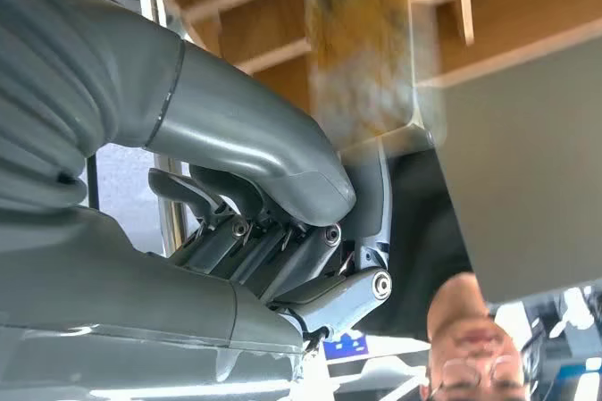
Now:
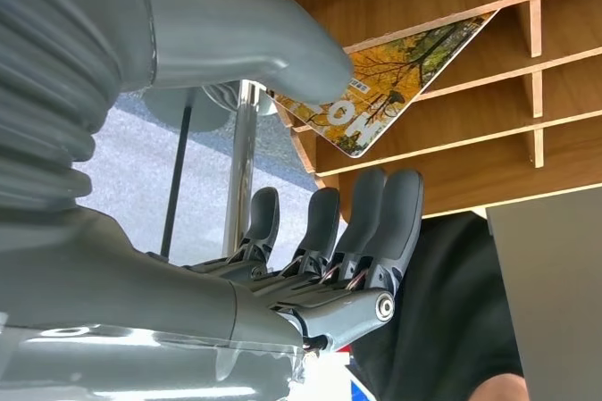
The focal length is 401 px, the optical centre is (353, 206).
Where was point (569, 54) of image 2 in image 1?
out of view
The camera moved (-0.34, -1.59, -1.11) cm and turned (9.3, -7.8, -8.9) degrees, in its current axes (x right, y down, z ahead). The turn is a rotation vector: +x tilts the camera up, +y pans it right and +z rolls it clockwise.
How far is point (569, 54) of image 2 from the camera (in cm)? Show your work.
Match in image 1: out of view, so can't triangulate
Depth ≈ 14.8 cm
